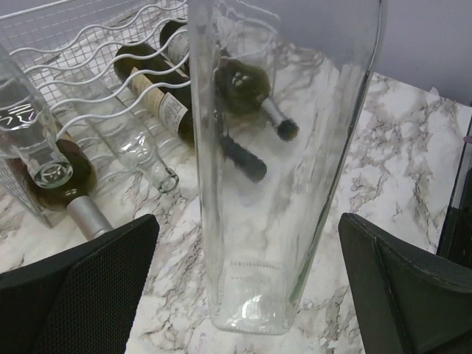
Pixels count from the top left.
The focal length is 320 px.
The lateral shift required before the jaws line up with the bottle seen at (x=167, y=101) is 118 mm left.
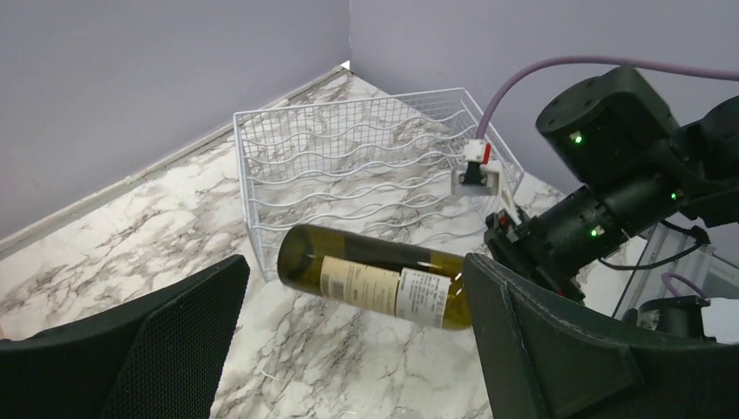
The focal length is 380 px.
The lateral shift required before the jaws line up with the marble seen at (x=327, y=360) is 50 mm left.
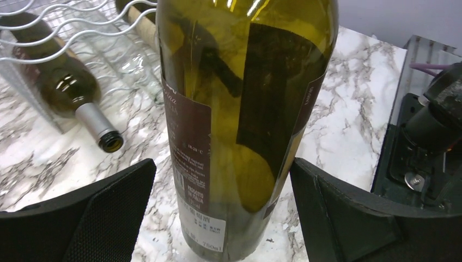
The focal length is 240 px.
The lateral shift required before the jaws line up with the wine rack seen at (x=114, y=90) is 187 mm left.
